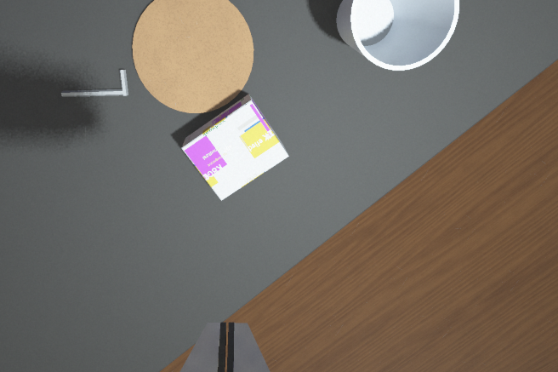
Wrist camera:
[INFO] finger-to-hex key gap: 283 millimeters
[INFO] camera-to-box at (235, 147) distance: 354 millimeters
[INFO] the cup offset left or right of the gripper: 136 millimeters right
